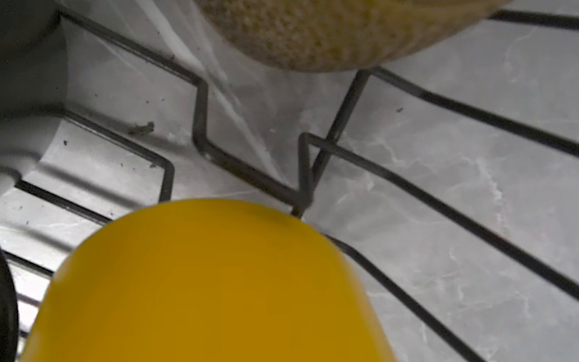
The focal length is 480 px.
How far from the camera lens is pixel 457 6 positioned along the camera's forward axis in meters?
0.069

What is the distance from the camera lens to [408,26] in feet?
0.243

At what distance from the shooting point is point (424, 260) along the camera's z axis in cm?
19.9

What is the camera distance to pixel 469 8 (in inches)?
2.75

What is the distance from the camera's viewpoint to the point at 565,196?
0.201 meters

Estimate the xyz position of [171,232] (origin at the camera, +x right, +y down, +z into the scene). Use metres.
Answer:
(-0.022, 0.009, 0.088)

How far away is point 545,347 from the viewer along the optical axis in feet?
0.719

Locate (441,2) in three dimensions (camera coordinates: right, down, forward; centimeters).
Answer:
(1.9, -2.2, 6.9)

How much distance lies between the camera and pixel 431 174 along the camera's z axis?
7.44 inches

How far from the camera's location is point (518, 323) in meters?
0.214

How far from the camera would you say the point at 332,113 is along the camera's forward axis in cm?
17.5

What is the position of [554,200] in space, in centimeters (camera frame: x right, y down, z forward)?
(9.6, 0.7, 20.1)
